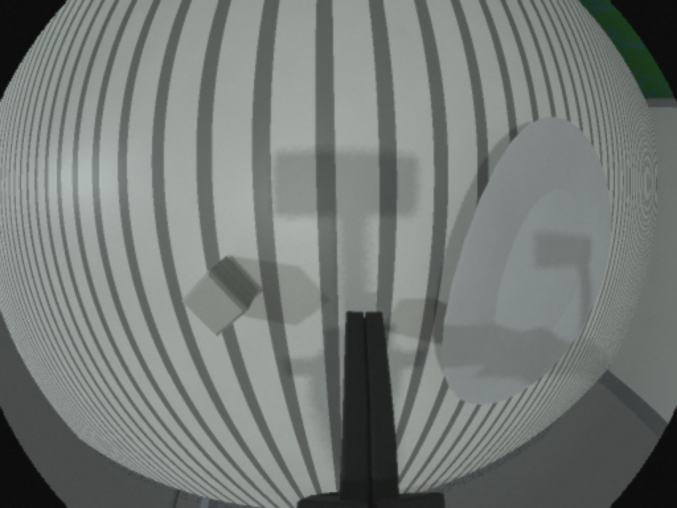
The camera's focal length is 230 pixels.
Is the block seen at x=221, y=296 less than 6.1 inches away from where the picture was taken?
Yes.
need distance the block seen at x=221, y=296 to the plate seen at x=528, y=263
7 inches.
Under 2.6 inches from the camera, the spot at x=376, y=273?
No.
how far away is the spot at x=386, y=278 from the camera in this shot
5 inches.
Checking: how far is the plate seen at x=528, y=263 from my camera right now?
5 inches.
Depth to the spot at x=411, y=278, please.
5 inches.
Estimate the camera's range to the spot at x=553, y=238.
5 inches.
